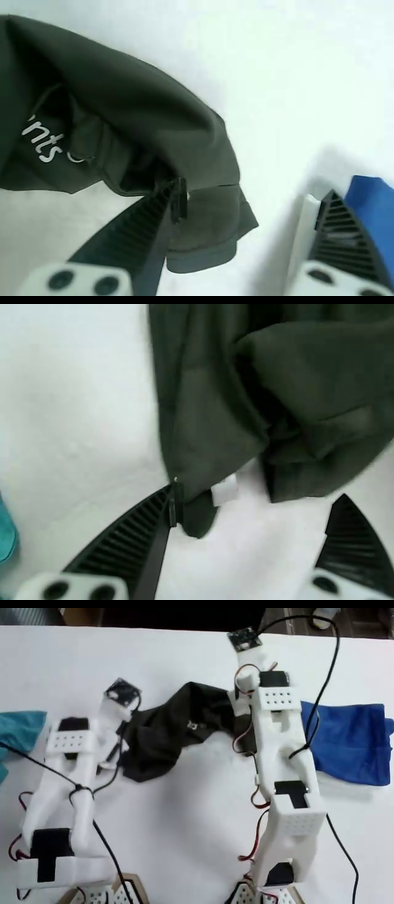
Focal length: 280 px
Q: What's the distance between the surface at (44, 412) and the white tag near (225, 489) in mm? Leave out the unit.
A: 131
Q: What's the distance between the surface at (164, 331) and the teal shirt near (5, 533) in mm? Leave out the unit.
A: 173
Q: What's the distance between the surface at (18, 331) and the surface at (13, 348) in mm? Leave out the unit.
A: 12
Q: What's the distance between the surface at (27, 336) and the surface at (84, 317) in mm? Leave out the unit.
A: 42
Q: What's the z-distance of the white tag near (225, 489) from the camera in mm? Leave out the unit.
A: 153
Q: Camera distance of the teal shirt near (5, 533) in mm? Leave out the unit.
A: 193
Q: Let me know the depth of the surface at (27, 336). Answer in mm. Leave out the unit.
A: 180
